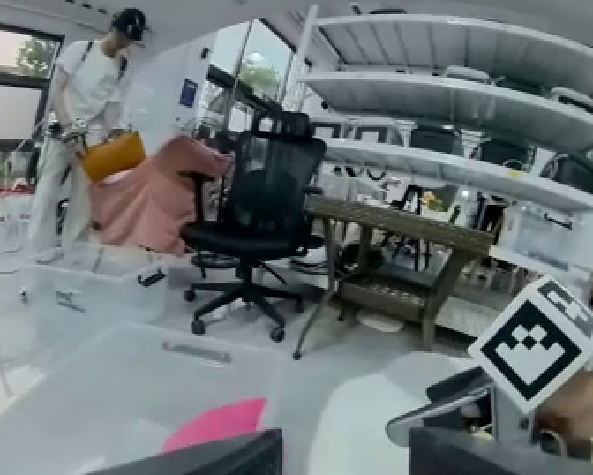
Let me know how far beyond the spot at (297,366) the spot at (360,260) sits along the viewing direction.
Answer:
Around 0.38m.
how much farther is the spot at (191,218) compared to the spot at (546,382)
Answer:
Around 1.41m.
Check whether the spot at (157,179) lies at a greater depth than the spot at (269,179). Answer yes or no.
Answer:
No.
